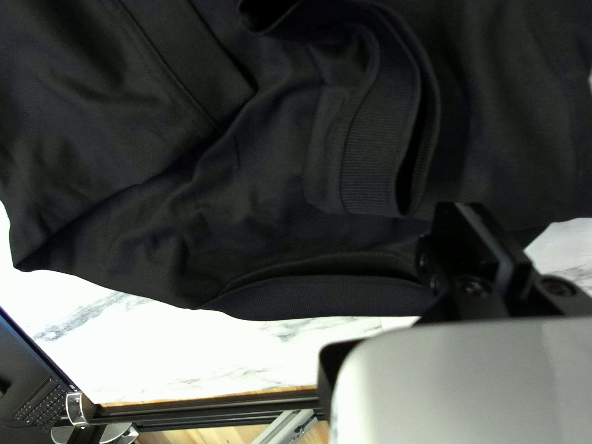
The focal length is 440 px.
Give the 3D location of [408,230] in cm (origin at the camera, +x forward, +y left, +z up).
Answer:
(26.5, -6.8, -0.5)

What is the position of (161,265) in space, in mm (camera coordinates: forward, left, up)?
(276, 86, -28)

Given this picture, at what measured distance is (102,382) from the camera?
1.347 ft

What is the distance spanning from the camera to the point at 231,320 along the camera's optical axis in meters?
0.345

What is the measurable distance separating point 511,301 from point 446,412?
0.063m

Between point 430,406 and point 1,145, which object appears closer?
point 430,406

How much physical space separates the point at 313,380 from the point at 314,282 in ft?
0.467

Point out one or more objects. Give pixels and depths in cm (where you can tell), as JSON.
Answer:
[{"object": "shirt", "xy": [227, 181], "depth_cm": 25.9}, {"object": "ribbed band", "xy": [375, 148]}, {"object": "keyboard", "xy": [42, 403], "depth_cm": 80.5}]

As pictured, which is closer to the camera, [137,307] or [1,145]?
[1,145]

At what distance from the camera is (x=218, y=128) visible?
0.803 feet

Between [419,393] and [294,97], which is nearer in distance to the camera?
[419,393]

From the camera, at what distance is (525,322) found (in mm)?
79

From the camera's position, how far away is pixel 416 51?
195 mm

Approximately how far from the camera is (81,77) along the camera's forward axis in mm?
218

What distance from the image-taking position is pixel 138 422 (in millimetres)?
427

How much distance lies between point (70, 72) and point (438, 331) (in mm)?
219

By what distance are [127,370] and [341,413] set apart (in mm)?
382

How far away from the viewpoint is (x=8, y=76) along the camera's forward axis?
232 mm
